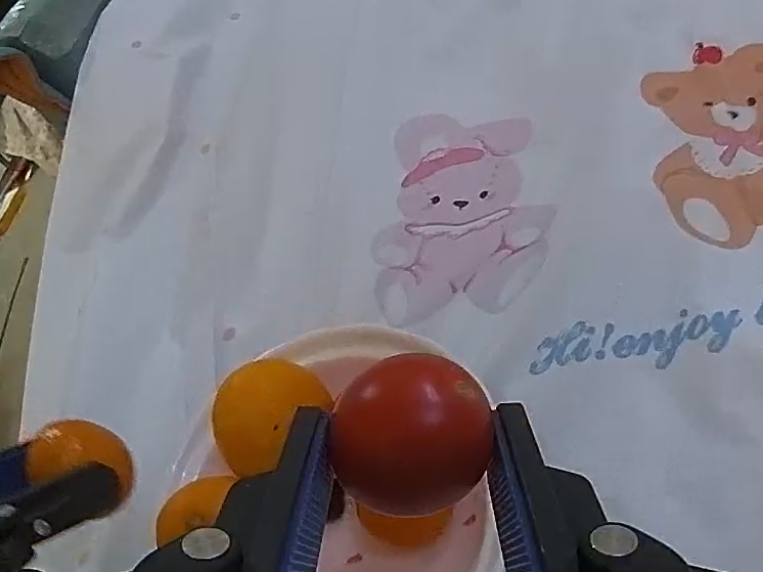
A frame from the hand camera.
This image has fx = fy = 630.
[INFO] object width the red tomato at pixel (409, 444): 2.9 cm
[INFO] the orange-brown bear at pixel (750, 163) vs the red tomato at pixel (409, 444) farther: the orange-brown bear
